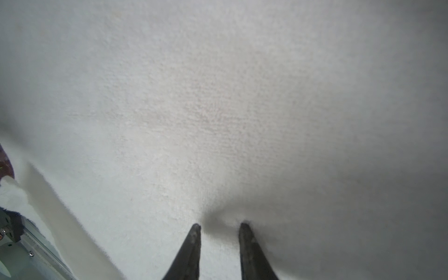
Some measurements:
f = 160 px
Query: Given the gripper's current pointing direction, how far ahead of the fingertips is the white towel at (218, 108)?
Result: 1.4 cm
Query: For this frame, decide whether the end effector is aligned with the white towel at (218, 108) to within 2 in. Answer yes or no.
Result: No
